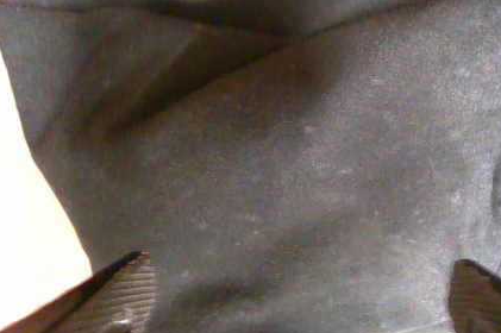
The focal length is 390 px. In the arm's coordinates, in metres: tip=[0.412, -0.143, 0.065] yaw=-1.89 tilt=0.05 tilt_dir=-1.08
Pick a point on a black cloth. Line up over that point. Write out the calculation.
Black cloth: pixel (324, 119)
Where the gripper would land: (296, 184)
Offset right in the image ≈ 0.008 m
Offset up in the image ≈ 0.024 m
Image right, in the arm's axes = (cos(yaw), sin(yaw)) = (cos(-1.89), sin(-1.89)) = (-0.314, -0.949)
Image up, in the arm's axes = (-sin(yaw), cos(yaw)) = (0.949, -0.314)
Move = offset right × image right + offset up × image up = 0.008 × (-0.314, -0.949) + 0.024 × (0.949, -0.314) = (0.020, -0.015) m
Target = tip + move = (0.412, -0.143) + (0.020, -0.015) = (0.432, -0.158) m
Distance to move = √(0.020² + (-0.015)²) = 0.025 m
Lined up already (within 0.02 m)? 0.025 ≥ 0.02, so no
